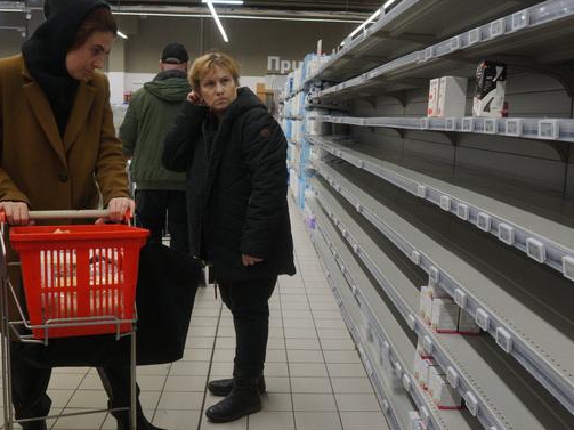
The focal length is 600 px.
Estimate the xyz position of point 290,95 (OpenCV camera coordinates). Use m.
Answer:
(0.06, -2.28, 11.49)

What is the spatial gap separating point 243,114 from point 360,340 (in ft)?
5.82

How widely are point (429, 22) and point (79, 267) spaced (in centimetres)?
266

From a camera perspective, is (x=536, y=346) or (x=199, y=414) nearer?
(x=536, y=346)

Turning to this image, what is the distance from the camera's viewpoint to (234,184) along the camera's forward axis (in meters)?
2.76

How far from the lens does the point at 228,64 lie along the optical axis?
2772mm

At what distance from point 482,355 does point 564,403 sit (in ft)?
2.69

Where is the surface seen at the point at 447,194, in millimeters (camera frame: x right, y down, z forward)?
(612, -78, 2333)

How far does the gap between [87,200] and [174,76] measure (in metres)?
2.10

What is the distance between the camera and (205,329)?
4.29 meters

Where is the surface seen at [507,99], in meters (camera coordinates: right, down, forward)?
(1.13, -0.59, 3.18)

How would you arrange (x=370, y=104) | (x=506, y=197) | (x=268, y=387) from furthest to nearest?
(x=370, y=104) → (x=268, y=387) → (x=506, y=197)

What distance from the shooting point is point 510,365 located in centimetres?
214

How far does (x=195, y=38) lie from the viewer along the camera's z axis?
20110 mm

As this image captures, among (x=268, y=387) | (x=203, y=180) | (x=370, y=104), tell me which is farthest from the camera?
(x=370, y=104)

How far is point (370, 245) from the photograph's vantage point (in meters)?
3.84

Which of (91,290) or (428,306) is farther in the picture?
(428,306)

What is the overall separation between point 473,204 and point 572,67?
915 mm

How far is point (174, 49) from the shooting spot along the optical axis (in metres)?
4.30

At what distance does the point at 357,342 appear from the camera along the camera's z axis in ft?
12.7

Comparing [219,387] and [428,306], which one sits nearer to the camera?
[428,306]

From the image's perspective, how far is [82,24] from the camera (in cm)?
198

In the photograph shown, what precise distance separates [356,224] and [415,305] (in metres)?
1.88
